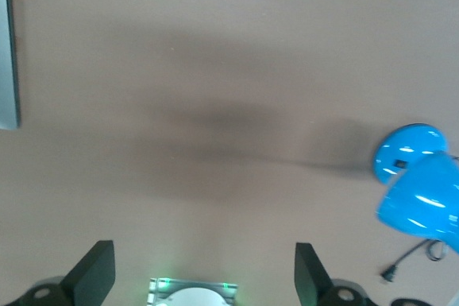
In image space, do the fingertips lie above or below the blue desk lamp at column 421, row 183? Below
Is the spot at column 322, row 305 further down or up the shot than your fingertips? Down
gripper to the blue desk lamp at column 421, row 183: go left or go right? Right
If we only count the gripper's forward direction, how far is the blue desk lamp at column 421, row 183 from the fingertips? 0.165 meters
